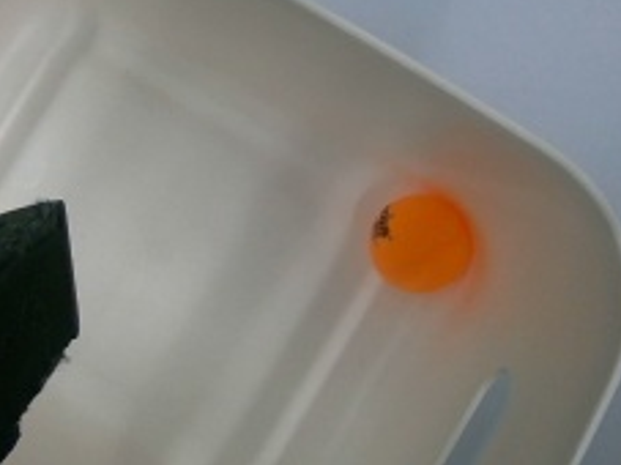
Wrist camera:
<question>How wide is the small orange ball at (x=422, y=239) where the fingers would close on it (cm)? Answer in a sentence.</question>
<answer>The physical width of the small orange ball at (x=422, y=239) comes out to 4.8 cm.</answer>
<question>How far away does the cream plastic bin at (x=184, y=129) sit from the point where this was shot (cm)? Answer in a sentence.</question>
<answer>The distance from the camera to the cream plastic bin at (x=184, y=129) is 28.0 cm.</answer>
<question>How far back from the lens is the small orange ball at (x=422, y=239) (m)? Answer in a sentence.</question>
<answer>The small orange ball at (x=422, y=239) appears at a camera distance of 0.263 m.</answer>
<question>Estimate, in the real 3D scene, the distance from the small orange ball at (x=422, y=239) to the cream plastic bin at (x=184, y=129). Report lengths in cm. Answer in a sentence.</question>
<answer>The actual distance between the small orange ball at (x=422, y=239) and the cream plastic bin at (x=184, y=129) is close to 12.1 cm.</answer>
